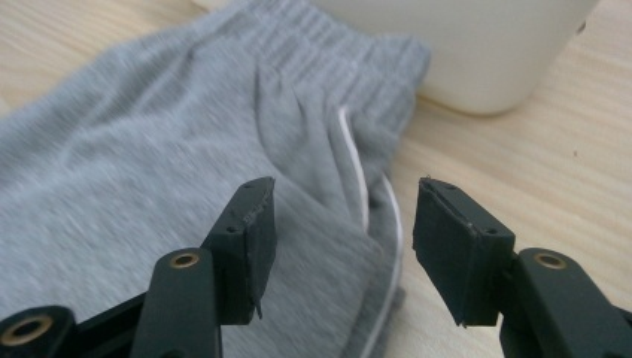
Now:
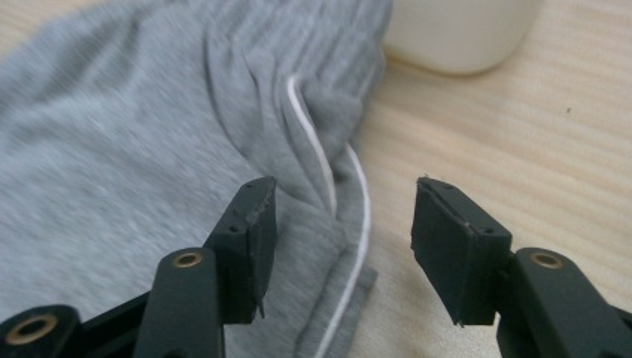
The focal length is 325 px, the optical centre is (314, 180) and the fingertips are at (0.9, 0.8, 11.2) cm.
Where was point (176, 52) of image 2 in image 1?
[230, 83]
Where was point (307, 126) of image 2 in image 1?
[351, 147]
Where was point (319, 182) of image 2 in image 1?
[355, 198]
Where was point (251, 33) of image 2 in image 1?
[298, 69]
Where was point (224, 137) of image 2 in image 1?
[264, 156]
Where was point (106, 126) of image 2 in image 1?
[157, 140]
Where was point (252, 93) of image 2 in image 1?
[298, 120]
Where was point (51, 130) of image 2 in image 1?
[109, 146]
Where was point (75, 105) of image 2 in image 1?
[131, 123]
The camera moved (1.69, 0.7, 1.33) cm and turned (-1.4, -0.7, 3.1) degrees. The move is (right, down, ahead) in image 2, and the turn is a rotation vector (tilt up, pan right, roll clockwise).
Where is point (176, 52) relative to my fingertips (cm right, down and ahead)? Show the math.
In image 1: (230, 83)
Lens distortion: small
Corrected for the turn = (230, 83) rotated by (1.4, 0.7, -3.1) degrees = (228, 79)
Shift in x = 228 − 176 = 52 px
Pixels from centre = 228 − 314 = -86 px
Depth = (focal length × move right − pixels from centre × move ahead) / shift = (325 × 1.69 − (-86) × 1.33) / 52 = (549.25 − (-114.38)) / 52 = 663.63 / 52 = 12.8 cm
Right of the camera = (x − centre x) × depth / focal length = (176 − 314) × 12.8 / 325 = -5.4 cm
Down from the camera = (y − centre y) × depth / focal length = (52 − 180) × 12.8 / 325 = -5.0 cm
From the fingertips = (right, down, depth) − fingertips = (-5.4, -5.0, 12.8) − (0.9, 0.8, 11.2) = (-6.3, -5.8, 1.6) cm
Would the fingertips close on that exact spot? no
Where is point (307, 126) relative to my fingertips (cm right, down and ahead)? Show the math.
In image 1: (351, 147)
Lens distortion: small
Corrected for the turn = (351, 147) rotated by (1.4, 0.7, -3.1) degrees = (353, 137)
Shift in x = 353 − 307 = 46 px
Pixels from centre = 353 − 314 = 39 px
Depth = (focal length × move right − pixels from centre × move ahead) / shift = (325 × 1.69 − 39 × 1.33) / 46 = (549.25 − 51.87) / 46 = 497.38 / 46 = 10.8 cm
Right of the camera = (x − centre x) × depth / focal length = (307 − 314) × 10.8 / 325 = -0.2 cm
Down from the camera = (y − centre y) × depth / focal length = (126 − 180) × 10.8 / 325 = -1.8 cm
From the fingertips = (right, down, depth) − fingertips = (-0.2, -1.8, 10.8) − (0.9, 0.8, 11.2) = (-1.1, -2.6, -0.4) cm
Would the fingertips close on that exact spot? no
